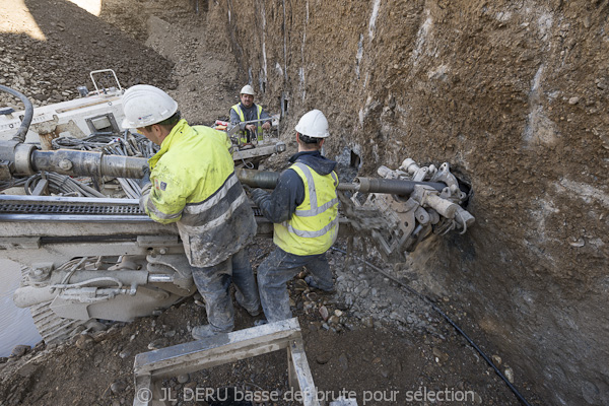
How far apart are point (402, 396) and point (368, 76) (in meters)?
3.02

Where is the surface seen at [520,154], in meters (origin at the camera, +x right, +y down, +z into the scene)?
(1.45, -0.32, 2.08)

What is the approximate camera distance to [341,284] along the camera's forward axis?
130 inches

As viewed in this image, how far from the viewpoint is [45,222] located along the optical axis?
2.14 metres

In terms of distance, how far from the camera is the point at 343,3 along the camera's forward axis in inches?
147

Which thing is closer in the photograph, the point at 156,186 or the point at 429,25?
the point at 156,186

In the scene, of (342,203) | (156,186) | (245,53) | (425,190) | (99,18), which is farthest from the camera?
(99,18)

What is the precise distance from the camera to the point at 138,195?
4445 mm

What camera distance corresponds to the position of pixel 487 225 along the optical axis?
2416mm

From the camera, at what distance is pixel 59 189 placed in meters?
4.23

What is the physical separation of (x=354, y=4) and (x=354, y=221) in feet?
8.24

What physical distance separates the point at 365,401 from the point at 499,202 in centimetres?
177

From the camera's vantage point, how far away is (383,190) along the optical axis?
243 centimetres

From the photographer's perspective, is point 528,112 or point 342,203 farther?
point 342,203

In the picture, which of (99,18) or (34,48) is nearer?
(34,48)

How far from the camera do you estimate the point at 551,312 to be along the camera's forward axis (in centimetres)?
213

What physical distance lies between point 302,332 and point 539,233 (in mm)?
1976

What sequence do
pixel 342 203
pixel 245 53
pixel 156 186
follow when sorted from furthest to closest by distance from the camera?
pixel 245 53 → pixel 342 203 → pixel 156 186

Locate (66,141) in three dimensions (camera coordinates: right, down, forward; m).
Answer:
(-3.81, -0.98, 4.94)

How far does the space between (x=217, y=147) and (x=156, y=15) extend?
48.6 feet

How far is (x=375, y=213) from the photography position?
9.55 feet

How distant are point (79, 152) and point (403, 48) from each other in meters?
2.74

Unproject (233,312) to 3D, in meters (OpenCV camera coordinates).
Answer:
(-0.65, 1.01, 2.86)
